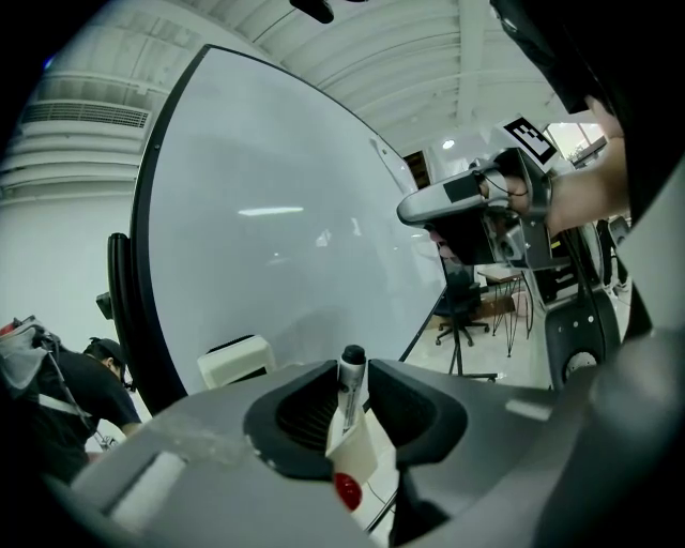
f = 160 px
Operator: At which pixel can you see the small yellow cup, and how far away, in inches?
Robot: This photo doesn't show any small yellow cup.
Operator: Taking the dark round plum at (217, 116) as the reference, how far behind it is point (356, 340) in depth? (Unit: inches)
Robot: I don't see a dark round plum.
Operator: Length of the straight line joining the marker at (345, 392) and point (363, 178)? (Unit: inches)
Robot: ~18.1 inches
Operator: Is point (267, 207) out past 20 inches from the camera? Reply YES or NO.
Robot: NO
Operator: What's the camera's distance to point (356, 331)? (Unit: inches)
Robot: ~10.4 inches
